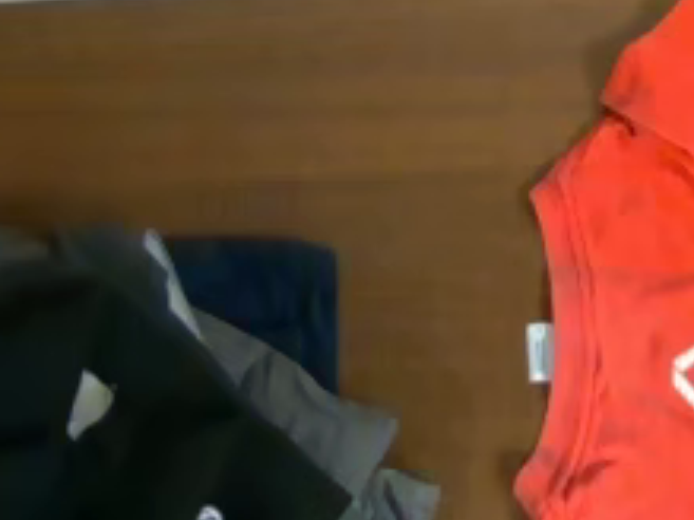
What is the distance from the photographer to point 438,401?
21.99 inches

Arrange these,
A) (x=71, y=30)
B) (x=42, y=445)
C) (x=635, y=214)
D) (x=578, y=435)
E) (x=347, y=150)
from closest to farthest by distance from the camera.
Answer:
(x=42, y=445), (x=578, y=435), (x=635, y=214), (x=347, y=150), (x=71, y=30)

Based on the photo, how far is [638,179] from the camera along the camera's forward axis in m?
0.595

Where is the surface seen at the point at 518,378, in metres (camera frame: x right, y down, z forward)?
(0.094, 0.064, 0.557)

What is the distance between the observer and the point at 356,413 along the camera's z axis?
1.737ft

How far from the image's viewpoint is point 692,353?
1.795ft

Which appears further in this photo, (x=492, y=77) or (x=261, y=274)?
(x=492, y=77)

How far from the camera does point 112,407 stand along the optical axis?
47.3cm

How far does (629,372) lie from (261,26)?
325 mm

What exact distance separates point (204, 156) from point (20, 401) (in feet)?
0.747

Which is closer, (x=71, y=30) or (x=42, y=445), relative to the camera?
(x=42, y=445)

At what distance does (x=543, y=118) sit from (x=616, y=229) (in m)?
0.086

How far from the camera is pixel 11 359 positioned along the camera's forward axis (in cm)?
46.8

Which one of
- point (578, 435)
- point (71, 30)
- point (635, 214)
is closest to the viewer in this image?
point (578, 435)

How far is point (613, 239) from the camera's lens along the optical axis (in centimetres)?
58.1

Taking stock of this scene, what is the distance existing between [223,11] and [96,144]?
123 mm

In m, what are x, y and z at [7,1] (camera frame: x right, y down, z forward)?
(-0.232, -0.178, 0.715)

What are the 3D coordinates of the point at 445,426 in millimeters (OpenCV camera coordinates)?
(53, 89, 552)

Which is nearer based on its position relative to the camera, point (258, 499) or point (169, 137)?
point (258, 499)

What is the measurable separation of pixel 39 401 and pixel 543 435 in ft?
0.831

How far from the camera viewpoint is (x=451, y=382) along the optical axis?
562mm

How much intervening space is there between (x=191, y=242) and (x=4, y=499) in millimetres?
216

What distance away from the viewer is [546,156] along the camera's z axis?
61.0cm
